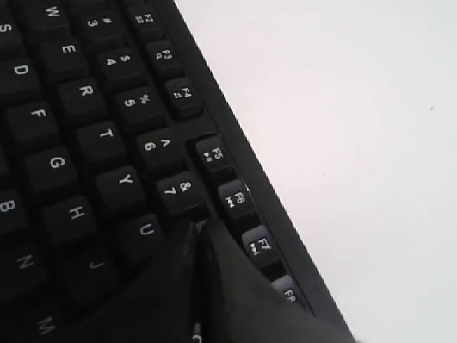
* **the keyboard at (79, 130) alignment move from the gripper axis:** Left 42 mm, up 28 mm.
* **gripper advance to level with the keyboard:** 45 mm.
